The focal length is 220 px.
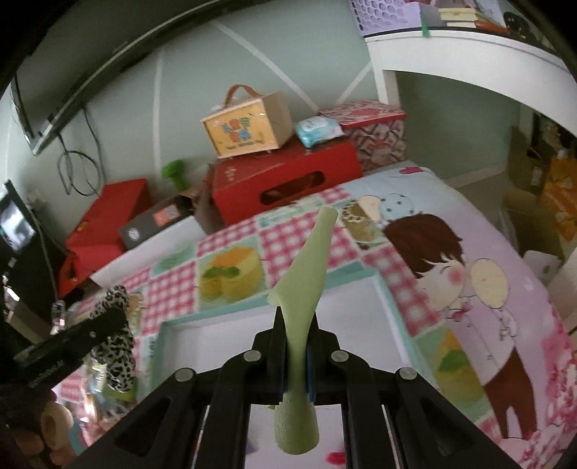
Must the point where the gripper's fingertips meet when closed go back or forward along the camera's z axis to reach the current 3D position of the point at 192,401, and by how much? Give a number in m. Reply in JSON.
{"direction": "back", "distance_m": 0.075}

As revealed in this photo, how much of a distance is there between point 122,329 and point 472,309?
34.4cm

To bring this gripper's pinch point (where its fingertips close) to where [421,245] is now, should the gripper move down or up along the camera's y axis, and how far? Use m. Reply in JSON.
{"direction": "up", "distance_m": 0.048}

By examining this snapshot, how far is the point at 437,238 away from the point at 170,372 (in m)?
0.404

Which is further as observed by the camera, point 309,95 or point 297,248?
point 309,95

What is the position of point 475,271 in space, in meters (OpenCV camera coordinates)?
(0.219, 0.020, 0.199)

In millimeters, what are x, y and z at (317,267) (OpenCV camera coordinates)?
(14, 8, 128)

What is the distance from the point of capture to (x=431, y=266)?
0.233 metres

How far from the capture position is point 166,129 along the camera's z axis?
0.524 metres

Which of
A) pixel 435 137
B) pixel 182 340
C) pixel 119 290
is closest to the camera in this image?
pixel 119 290

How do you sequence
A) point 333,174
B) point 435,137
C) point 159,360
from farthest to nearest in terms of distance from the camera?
point 435,137 > point 333,174 > point 159,360

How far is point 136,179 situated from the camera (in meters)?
0.569

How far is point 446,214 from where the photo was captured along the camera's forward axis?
269mm

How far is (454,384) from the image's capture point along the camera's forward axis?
0.142m

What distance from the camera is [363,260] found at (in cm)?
27.7

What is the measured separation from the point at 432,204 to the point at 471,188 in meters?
0.980

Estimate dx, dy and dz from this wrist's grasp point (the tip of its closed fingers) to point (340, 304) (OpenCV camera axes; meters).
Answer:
(0.053, 0.020, 0.115)

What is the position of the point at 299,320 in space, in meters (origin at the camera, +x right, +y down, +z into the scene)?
(0.003, 0.029, 0.096)

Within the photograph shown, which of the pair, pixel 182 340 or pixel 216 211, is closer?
pixel 182 340

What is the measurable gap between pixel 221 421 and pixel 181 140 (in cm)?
73.3

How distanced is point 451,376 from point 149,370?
0.387m

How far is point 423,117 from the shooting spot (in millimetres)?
638

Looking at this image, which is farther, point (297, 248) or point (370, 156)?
point (370, 156)

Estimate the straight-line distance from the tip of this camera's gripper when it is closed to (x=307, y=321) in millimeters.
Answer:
34

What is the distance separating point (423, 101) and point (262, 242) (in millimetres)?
834

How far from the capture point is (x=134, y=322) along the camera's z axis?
320 millimetres

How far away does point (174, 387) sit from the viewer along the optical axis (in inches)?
2.16
